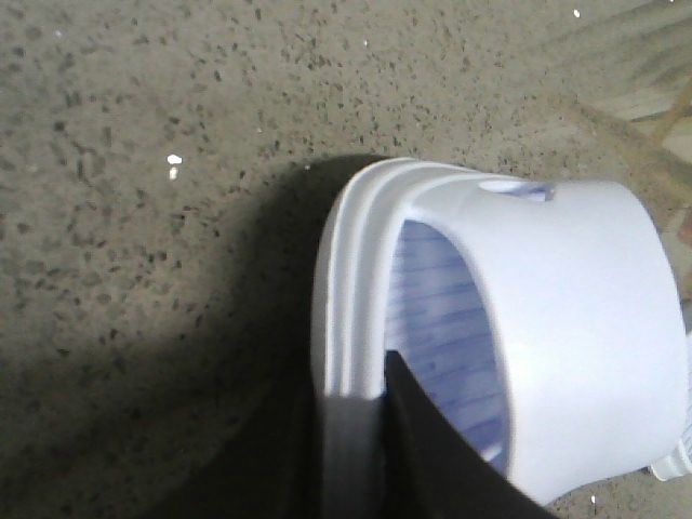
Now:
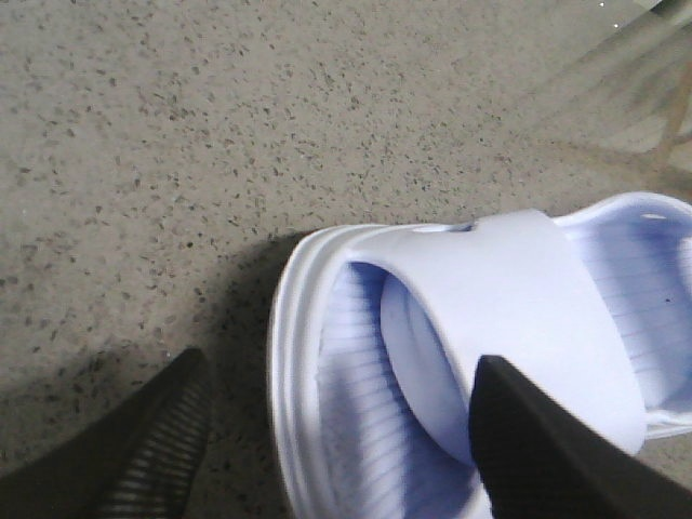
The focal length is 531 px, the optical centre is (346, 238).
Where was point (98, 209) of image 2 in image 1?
[242, 174]
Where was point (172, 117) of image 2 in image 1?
[311, 66]
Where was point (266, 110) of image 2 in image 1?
[392, 66]
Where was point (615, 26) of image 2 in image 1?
out of view
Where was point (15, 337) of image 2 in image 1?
[165, 323]
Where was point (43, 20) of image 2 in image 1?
out of view
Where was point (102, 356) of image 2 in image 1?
[241, 345]
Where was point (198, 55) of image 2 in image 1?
out of view
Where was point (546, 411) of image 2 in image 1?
on the gripper
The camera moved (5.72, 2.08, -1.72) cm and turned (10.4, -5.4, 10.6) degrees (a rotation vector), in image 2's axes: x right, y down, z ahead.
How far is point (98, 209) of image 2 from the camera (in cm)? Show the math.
Match in image 1: (242, 174)
Lens distortion: small
Corrected for the turn = (242, 174) rotated by (-10.4, 5.4, -10.6) degrees = (292, 286)
Parallax in x = 292 - 98 = 194 px
Pixels from centre = 292 - 346 = -54 px
Depth = (focal length * move right - pixels from centre * move ahead) / parallax = (531 * 5.72 - (-54) * (-1.72)) / 194 = (3037.32 - 92.88) / 194 = 2944.44 / 194 = 15.2 cm
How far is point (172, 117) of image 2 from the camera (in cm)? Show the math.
Match in image 1: (311, 66)
Lens distortion: small
Corrected for the turn = (311, 66) rotated by (-10.4, 5.4, -10.6) degrees = (340, 172)
Parallax in x = 340 - 172 = 168 px
Pixels from centre = 340 - 346 = -6 px
Depth = (focal length * move right - pixels from centre * move ahead) / parallax = (531 * 5.72 - (-6) * (-1.72)) / 168 = (3037.32 - 10.32) / 168 = 3027 / 168 = 18.0 cm
